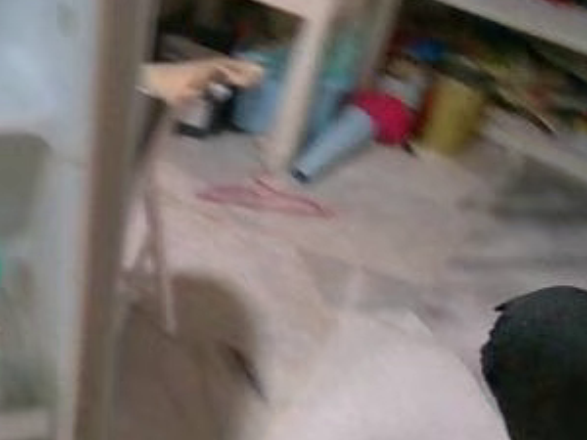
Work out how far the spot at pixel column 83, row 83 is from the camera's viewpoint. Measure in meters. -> That's 0.372 m.
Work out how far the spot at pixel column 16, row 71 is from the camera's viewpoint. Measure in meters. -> That's 0.412 m.
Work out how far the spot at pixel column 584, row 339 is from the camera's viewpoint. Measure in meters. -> That's 0.087 m.
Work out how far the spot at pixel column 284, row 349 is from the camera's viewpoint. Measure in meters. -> That's 1.197 m.
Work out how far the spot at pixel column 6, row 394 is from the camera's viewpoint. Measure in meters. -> That's 0.508 m.
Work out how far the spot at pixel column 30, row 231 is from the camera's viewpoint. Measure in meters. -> That's 0.471 m.
